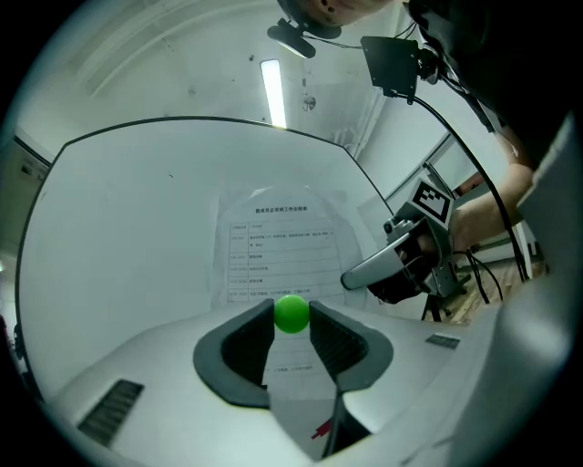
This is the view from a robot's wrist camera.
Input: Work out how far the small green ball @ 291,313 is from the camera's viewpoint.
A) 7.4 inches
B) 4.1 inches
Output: B
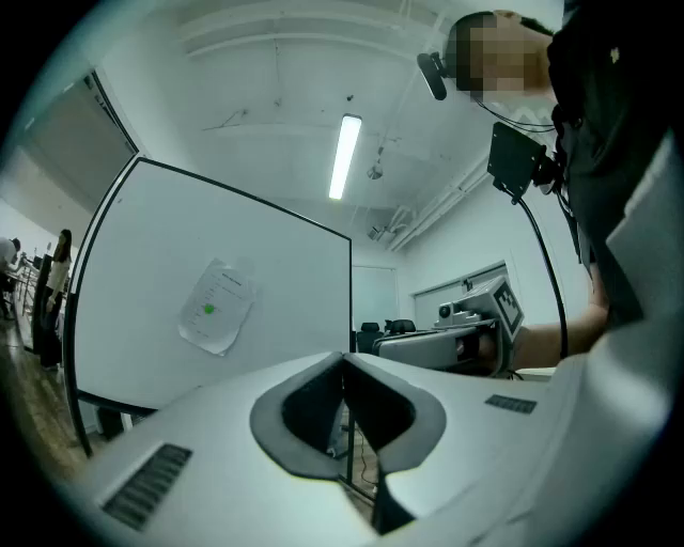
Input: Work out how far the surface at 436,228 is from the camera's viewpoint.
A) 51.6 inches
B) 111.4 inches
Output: B
